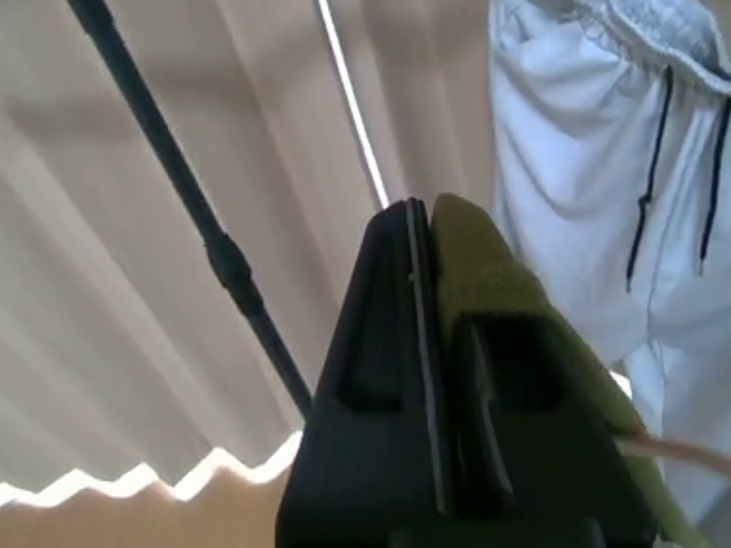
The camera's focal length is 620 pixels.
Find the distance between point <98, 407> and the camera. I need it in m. It's about 1.222 meters away.
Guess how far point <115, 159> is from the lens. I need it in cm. About 83.4 centimeters.
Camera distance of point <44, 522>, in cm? 142.9 centimeters from the camera.
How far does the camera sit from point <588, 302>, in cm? Point <588, 302> sits about 66.8 centimeters away.
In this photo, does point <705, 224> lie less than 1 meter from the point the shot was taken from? Yes
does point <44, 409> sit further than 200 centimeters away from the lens No
